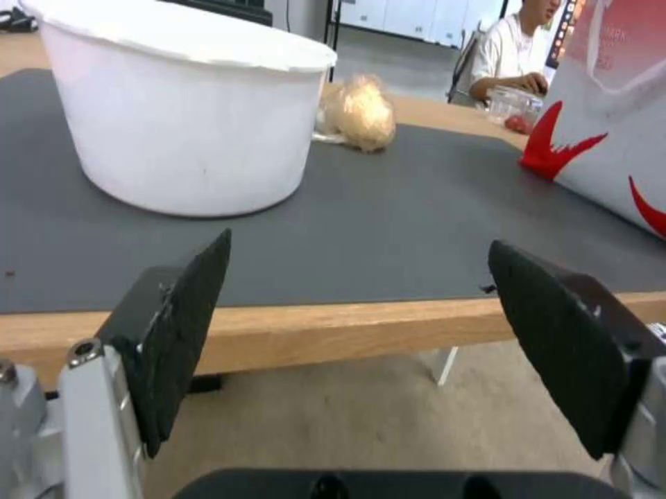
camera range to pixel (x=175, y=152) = 22 centimetres
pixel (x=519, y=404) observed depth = 131 centimetres
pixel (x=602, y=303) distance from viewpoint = 9 centimetres
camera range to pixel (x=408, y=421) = 115 centimetres
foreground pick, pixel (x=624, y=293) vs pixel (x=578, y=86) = Pixel (x=624, y=293)
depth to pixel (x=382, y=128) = 43 centimetres
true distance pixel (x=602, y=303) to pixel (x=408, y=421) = 116 centimetres
